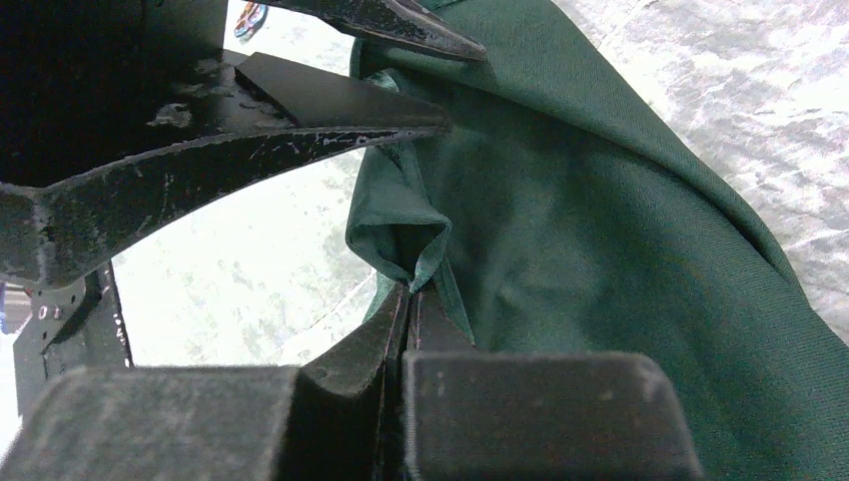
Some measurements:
Prompt: In this image, is the cloth near (591, 248) less than 9.1 centimeters from the tips of the fingers?
A: Yes
B: No
Response: A

